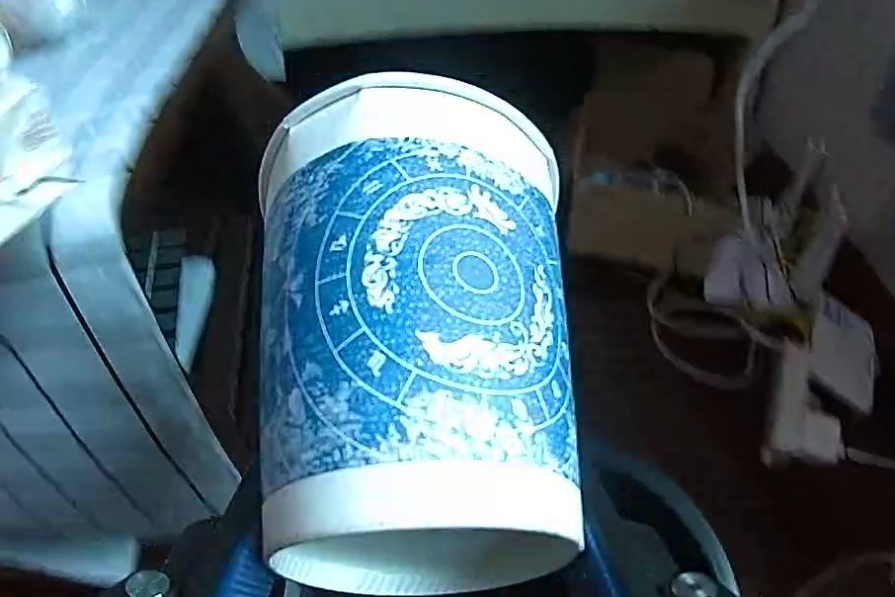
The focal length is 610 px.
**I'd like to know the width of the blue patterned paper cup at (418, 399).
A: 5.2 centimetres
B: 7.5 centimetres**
A

